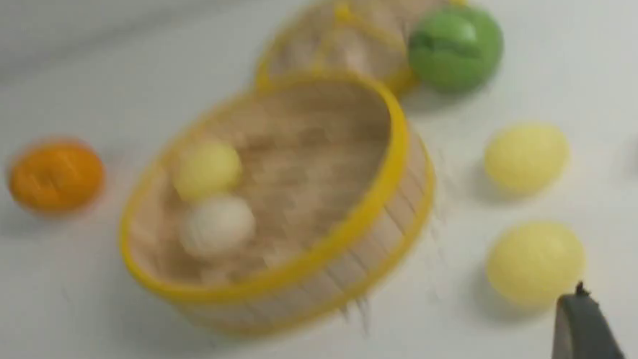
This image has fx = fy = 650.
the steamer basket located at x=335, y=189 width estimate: 19.5 centimetres
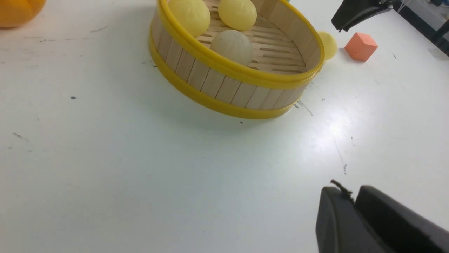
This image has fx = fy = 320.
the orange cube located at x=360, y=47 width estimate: 4.6 centimetres
